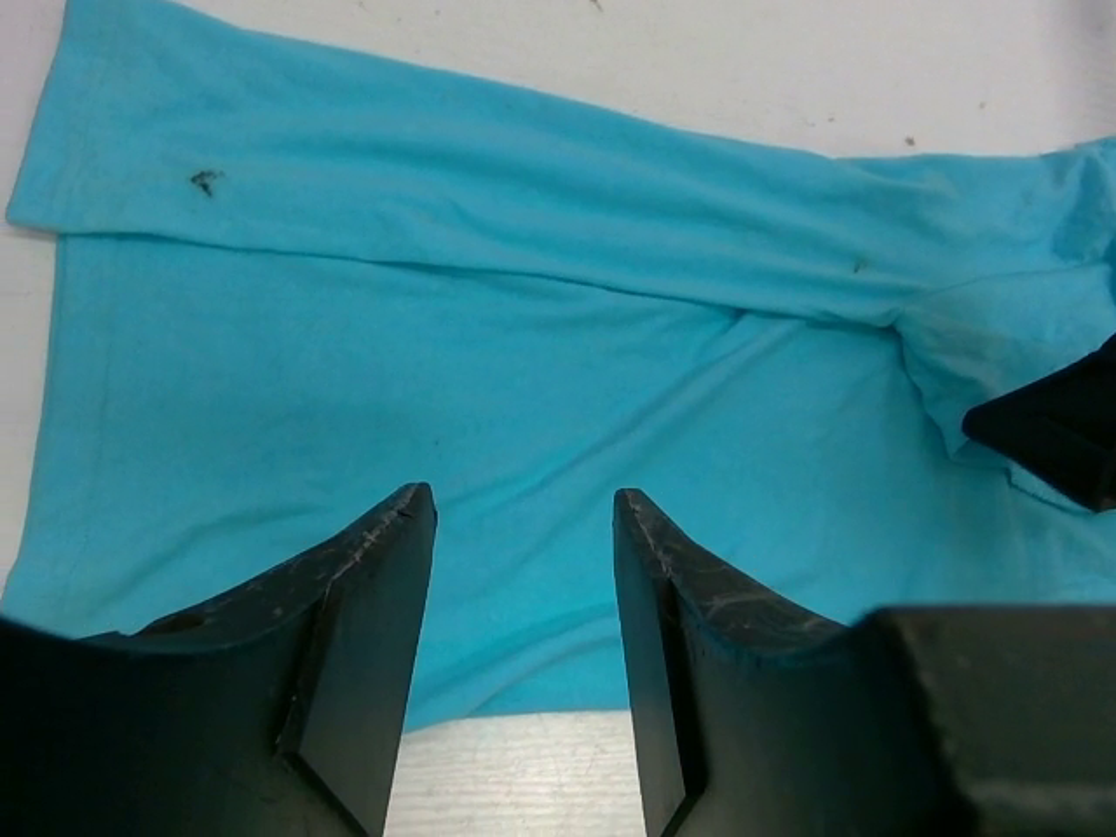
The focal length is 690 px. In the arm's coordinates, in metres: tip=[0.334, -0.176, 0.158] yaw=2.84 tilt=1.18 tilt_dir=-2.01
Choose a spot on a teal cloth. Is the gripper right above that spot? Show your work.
Teal cloth: pixel (354, 274)
Going straight down, the gripper lands at: (428, 555)
Gap right in the image ≈ -0.038 m
Gap up in the image ≈ 0.120 m
Image right, in the arm's axes = (cos(yaw), sin(yaw)) = (cos(2.84), sin(2.84)) = (-0.955, 0.297)
Image up, in the arm's axes = (-sin(yaw), cos(yaw)) = (-0.297, -0.955)
Move = gap right × image right + gap up × image up = -0.038 × (-0.955, 0.297) + 0.120 × (-0.297, -0.955) = (0.001, -0.126) m
Goal = tip + move = (0.334, -0.176) + (0.001, -0.126) = (0.335, -0.302) m
Length of the move = √(0.001² + (-0.126)²) = 0.126 m
Lined up (within 0.02 m)? 0.126 ≥ 0.02, so no
